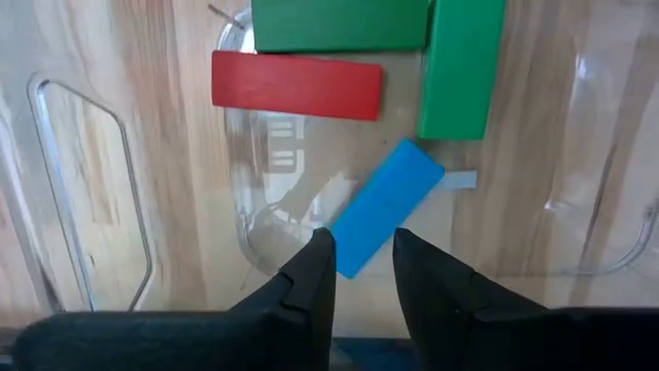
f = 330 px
To be in the horizontal centre of the wrist-camera image, the green bar seen at (x=467, y=20) would need to be nudged to the left.
Carrying the red bar seen at (x=303, y=86) to the green bar seen at (x=467, y=20) means a horizontal move to the right in the frame.
The vertical direction in the picture that takes the red bar seen at (x=303, y=86) to the green bar seen at (x=467, y=20) is up.
In this photo, the way the long blue block seen at (x=408, y=174) must go, left or right, to reach the red bar seen at (x=303, y=86) is left.
